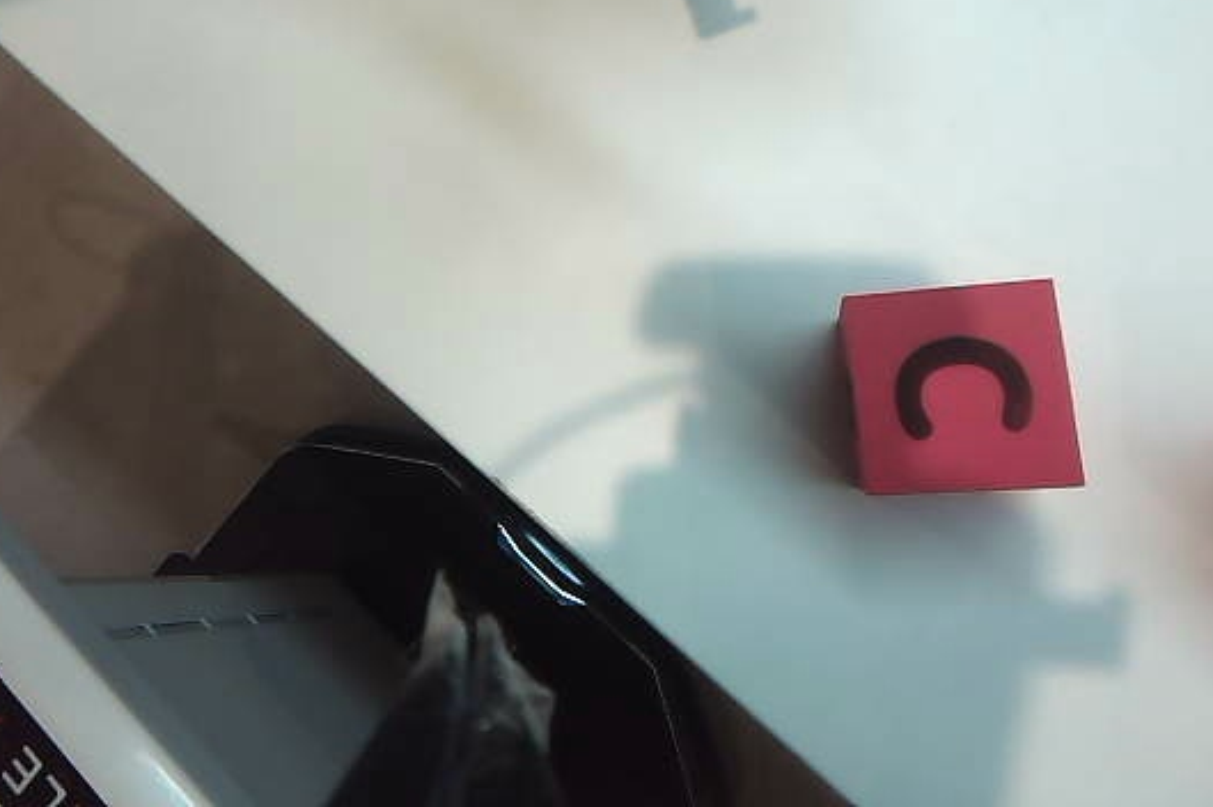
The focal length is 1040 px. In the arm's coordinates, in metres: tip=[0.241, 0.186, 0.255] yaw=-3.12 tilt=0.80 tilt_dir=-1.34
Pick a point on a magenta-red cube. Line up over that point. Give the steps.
Magenta-red cube: at (957, 370)
Going straight down, the gripper lands at: (700, 552)
Error right in the picture ≈ 0.069 m
Error up in the picture ≈ 0.049 m
Picture right, in the arm's axes = (cos(yaw), sin(yaw)) = (cos(-3.12), sin(-3.12)) = (-1.000, -0.022)
Picture up, in the arm's axes = (-sin(yaw), cos(yaw)) = (0.022, -1.000)
Move = error right × picture right + error up × picture up = 0.069 × (-1.000, -0.022) + 0.049 × (0.022, -1.000) = (-0.068, -0.051) m
New position = tip + move = (0.241, 0.186) + (-0.068, -0.051) = (0.173, 0.135) m
Length of the move = √((-0.068)² + (-0.051)²) = 0.085 m
Lined up before the move (within 0.02 m)? 0.085 ≥ 0.02, so no
